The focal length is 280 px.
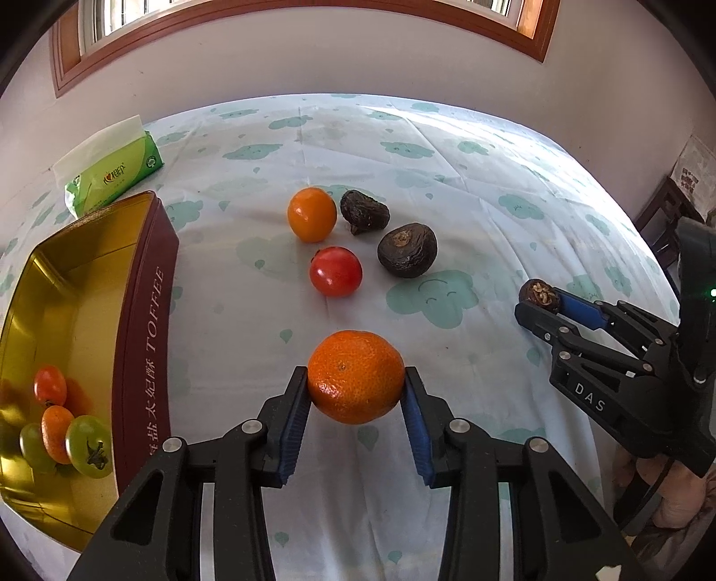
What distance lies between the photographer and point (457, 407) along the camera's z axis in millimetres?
142

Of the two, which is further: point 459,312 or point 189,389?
point 459,312

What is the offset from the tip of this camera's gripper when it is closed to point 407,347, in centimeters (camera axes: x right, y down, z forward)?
(3.0, -0.9, 3.0)

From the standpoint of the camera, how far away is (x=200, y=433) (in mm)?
120

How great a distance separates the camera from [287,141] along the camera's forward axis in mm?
286

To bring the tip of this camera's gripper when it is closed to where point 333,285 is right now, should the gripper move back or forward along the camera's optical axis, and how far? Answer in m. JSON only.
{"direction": "forward", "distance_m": 0.027}

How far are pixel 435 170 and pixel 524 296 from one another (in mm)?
178

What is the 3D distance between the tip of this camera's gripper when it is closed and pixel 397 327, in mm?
49

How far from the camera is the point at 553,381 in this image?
0.375 feet

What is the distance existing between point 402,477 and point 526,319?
0.132 meters

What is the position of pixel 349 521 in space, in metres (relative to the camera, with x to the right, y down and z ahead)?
(-0.003, 0.107, 0.105)

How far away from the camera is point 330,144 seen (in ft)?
0.940

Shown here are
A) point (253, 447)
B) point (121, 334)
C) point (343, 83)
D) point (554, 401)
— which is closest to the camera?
point (253, 447)

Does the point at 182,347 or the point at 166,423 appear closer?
the point at 166,423

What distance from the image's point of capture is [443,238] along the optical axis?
8.40 inches

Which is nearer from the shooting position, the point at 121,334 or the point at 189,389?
the point at 121,334

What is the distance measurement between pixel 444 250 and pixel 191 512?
218 millimetres

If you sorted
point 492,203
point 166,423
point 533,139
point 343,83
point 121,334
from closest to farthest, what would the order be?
1. point 121,334
2. point 166,423
3. point 492,203
4. point 533,139
5. point 343,83

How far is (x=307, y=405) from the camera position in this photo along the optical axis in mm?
102

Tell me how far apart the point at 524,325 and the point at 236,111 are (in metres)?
0.508

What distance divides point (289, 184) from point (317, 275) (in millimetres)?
128

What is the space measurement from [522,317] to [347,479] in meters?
0.153

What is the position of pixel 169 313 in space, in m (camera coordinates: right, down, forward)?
(-0.126, 0.007, 0.156)

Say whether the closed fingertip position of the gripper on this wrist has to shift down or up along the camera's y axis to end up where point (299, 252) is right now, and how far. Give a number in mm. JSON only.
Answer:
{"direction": "up", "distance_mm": 71}

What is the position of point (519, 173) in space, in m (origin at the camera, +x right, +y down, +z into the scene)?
(0.238, -0.191, 0.317)

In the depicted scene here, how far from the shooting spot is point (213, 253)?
18.5cm

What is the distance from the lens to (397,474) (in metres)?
0.120
